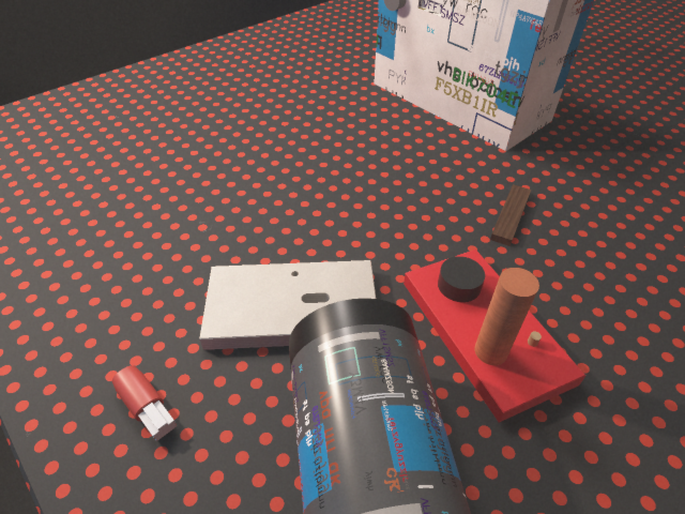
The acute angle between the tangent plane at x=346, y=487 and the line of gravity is 61°.
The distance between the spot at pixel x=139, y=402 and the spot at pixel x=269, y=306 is 0.085m.
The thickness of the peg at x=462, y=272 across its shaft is 0.027m.
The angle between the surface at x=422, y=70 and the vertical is 0°.
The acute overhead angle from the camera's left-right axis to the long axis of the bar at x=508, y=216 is 63°.
